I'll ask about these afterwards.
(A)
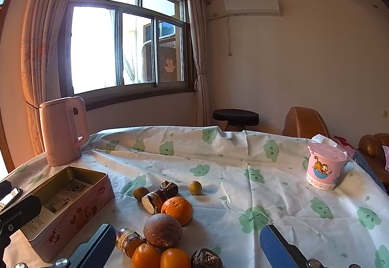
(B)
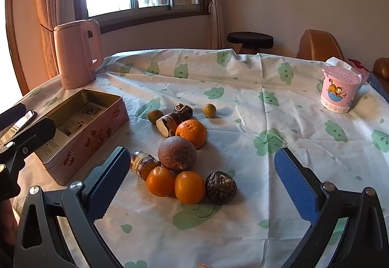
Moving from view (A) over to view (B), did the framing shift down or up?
down
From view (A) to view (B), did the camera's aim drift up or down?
down
